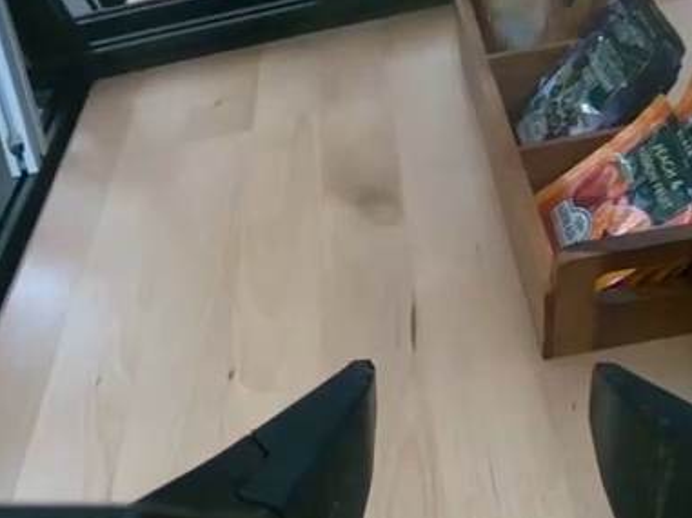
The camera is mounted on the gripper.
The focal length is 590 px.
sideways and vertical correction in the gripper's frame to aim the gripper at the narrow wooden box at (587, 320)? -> right 5.1 centimeters / down 3.4 centimeters
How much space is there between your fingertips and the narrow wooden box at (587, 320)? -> ~13.9 centimeters
